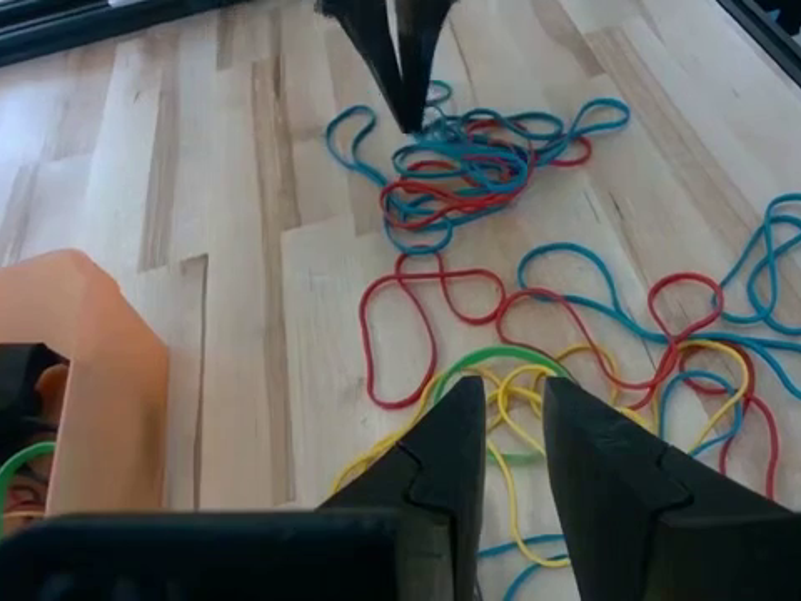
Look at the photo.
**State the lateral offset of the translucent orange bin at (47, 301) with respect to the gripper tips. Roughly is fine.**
About 0.20 m left.

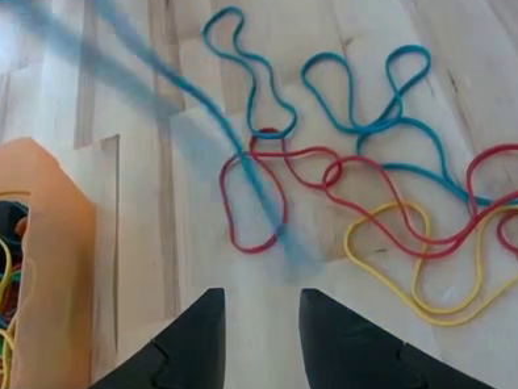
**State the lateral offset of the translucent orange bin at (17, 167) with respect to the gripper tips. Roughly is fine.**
About 0.15 m left.

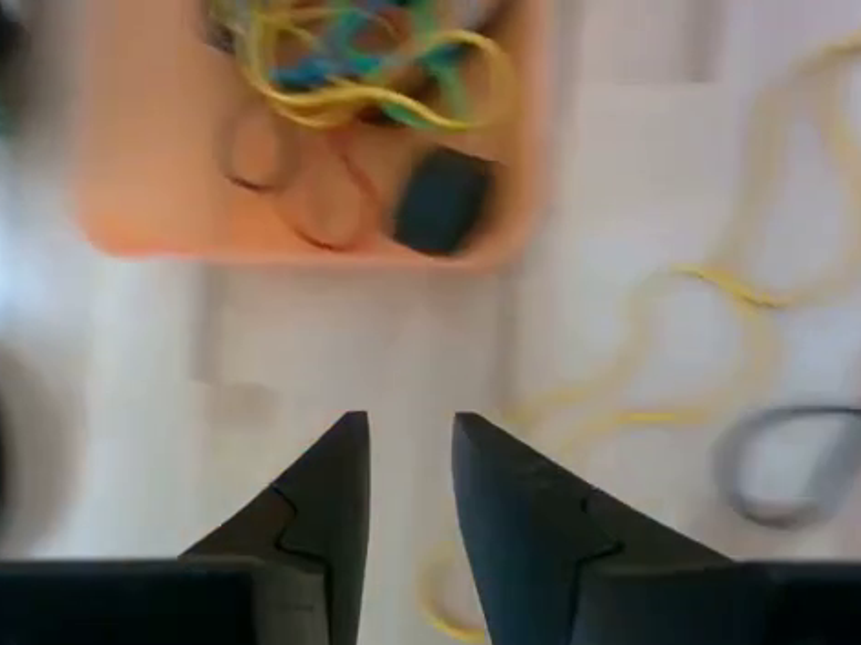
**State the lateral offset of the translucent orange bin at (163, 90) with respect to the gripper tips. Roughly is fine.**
About 0.08 m left.

